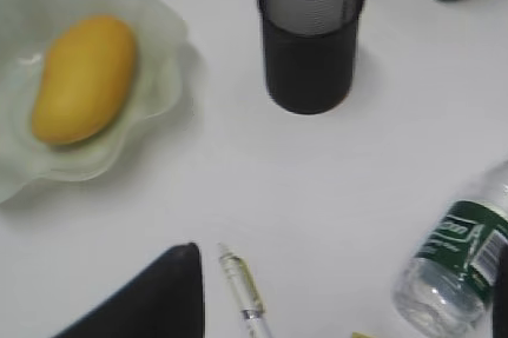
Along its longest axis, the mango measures 11 cm.
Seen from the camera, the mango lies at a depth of 44 cm.
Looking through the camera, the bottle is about 36 cm away.
